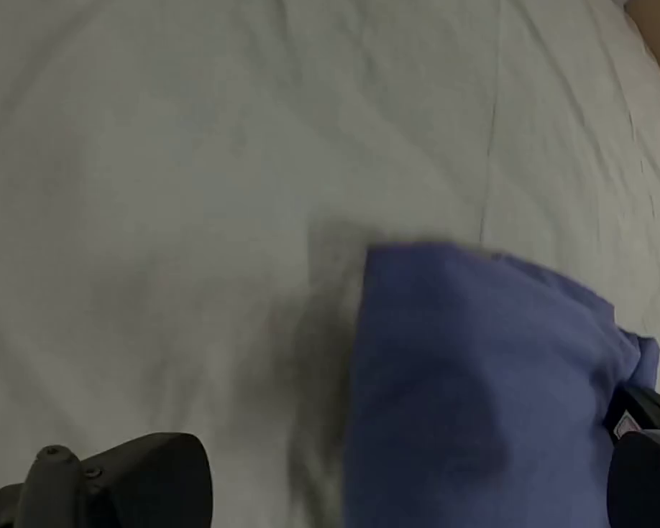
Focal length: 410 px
Prompt: From the camera, how far is the surface at [461, 142] in mm? Answer in a sentence.
Response: From the lens, the surface at [461, 142] is about 231 millimeters away.

Prompt: Estimate the camera's range to the surface at [581, 11]. Give it in mm. Answer in a sentence.
Response: The surface at [581, 11] sits 492 millimeters from the camera.

Prompt: how far is it the surface at [502, 25] to the surface at [88, 402]
Give it in mm. Reply in plain English.
Response: Straight-line distance, the surface at [502, 25] to the surface at [88, 402]: 423 millimeters.

Prompt: Is the distance from the camera to the surface at [502, 25] greater than the distance to the surface at [112, 303]? Return a boolean.
Response: True

Prompt: Quick one: depth of the surface at [92, 266] in mm? Answer in a sentence.
Response: The distance from the camera to the surface at [92, 266] comes out to 136 millimeters.

Prompt: I want to know how far the surface at [88, 402] is from the camera. Give it in mm. Answer in a sentence.
Response: The surface at [88, 402] is at a depth of 120 millimeters.

Prompt: Please report the distance between the lens and the surface at [150, 376]. Give it in mm. Answer in a sentence.
Response: The surface at [150, 376] has a depth from the camera of 131 millimeters.

Prompt: Measure the surface at [150, 376] to the surface at [112, 303], straight line. Give it in mm. Answer in a sentence.
Response: The actual distance between the surface at [150, 376] and the surface at [112, 303] is close to 29 millimeters.

